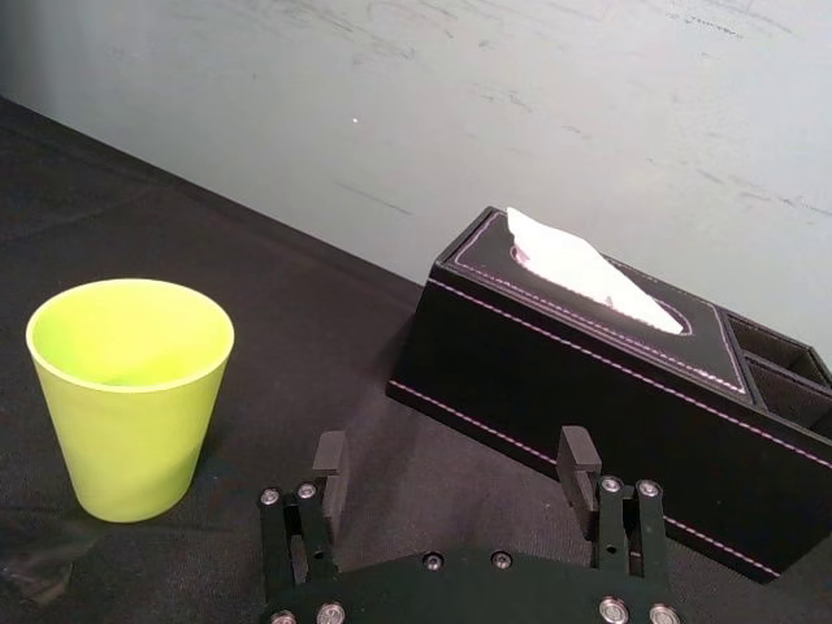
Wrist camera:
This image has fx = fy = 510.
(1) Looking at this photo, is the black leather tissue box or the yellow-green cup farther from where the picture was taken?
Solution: the black leather tissue box
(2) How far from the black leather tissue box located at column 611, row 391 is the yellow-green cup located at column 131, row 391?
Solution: 21.3 cm
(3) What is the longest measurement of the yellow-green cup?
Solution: 9.4 cm
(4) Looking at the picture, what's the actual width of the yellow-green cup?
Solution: 5.9 cm
